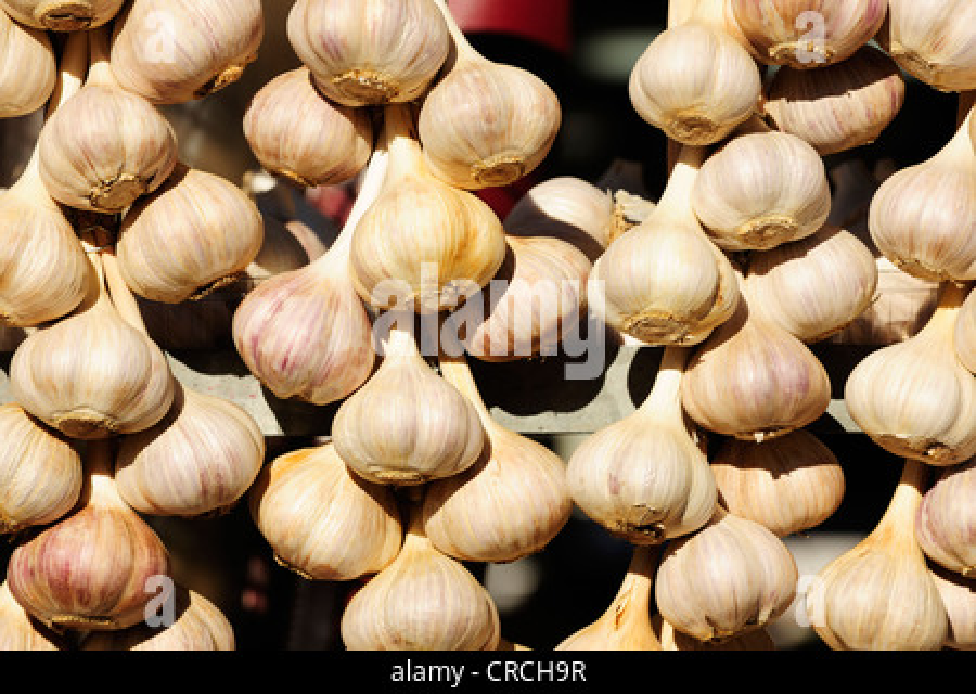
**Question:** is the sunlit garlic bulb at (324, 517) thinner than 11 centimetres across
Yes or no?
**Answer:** yes

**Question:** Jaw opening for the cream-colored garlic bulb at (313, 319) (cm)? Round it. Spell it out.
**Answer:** five centimetres

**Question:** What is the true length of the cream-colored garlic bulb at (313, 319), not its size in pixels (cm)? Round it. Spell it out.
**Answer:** ten centimetres

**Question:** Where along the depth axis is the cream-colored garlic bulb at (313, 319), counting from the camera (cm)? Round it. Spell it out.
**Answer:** sixty-six centimetres

